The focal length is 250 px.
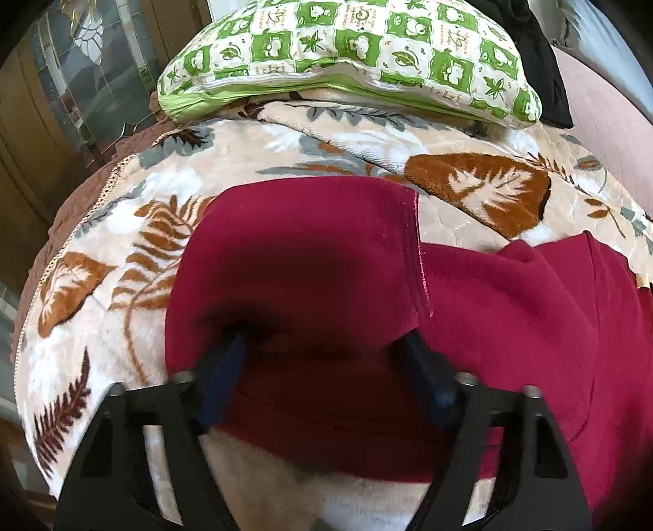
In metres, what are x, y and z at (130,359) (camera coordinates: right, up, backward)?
(-0.101, -0.048, -0.097)

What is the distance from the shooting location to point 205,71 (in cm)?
20.2

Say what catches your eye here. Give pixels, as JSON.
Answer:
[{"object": "leaf-print blanket", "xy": [102, 228]}]

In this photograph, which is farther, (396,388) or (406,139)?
(406,139)

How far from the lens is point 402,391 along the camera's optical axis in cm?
9.4

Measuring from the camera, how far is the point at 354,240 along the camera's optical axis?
108 millimetres

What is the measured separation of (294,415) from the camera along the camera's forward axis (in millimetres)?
95

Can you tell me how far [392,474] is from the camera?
7.9 centimetres

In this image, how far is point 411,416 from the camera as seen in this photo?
3.41 inches

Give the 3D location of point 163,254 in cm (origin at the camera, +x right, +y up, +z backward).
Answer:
(-11.9, 1.0, -16.1)

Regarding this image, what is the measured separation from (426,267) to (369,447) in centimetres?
9.3

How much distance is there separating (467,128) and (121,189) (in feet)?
1.462

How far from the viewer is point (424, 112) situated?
235 mm

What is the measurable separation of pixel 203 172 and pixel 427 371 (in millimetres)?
263

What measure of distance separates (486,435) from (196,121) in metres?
0.412

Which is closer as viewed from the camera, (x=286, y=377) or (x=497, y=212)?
(x=286, y=377)

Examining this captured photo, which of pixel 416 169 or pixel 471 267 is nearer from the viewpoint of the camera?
pixel 471 267

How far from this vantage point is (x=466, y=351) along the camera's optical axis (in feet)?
0.332
